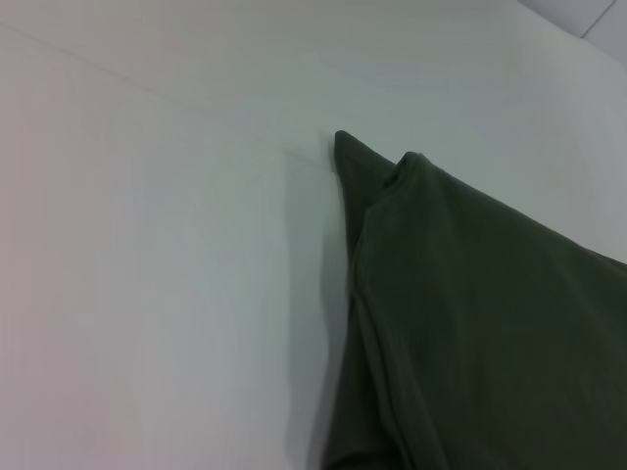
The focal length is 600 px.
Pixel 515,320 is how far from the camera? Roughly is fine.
The camera's distance to pixel 515,320 comes out to 30cm.

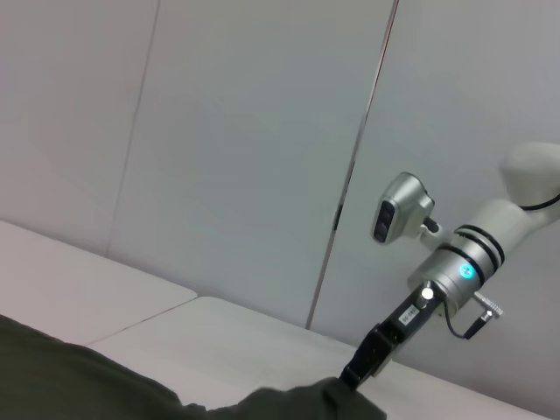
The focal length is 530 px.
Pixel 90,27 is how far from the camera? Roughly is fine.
The camera's distance to pixel 90,27 comes out to 91cm.

